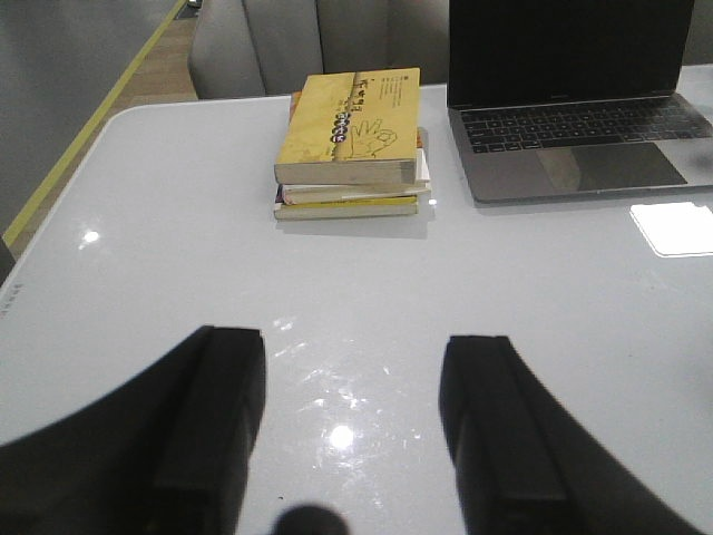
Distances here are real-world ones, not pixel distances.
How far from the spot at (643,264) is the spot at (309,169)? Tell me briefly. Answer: Roughly 33.1 centimetres.
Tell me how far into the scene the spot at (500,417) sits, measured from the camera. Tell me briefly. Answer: 8.6 centimetres, roughly.
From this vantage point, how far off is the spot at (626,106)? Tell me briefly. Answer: About 70.7 centimetres.
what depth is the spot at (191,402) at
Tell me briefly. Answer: 9.1 centimetres from the camera.
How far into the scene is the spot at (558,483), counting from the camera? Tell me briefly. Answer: 7.3 centimetres, roughly.
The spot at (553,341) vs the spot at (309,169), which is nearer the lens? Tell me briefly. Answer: Closer: the spot at (553,341)
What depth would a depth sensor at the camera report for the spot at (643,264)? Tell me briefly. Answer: That's 50.4 centimetres.
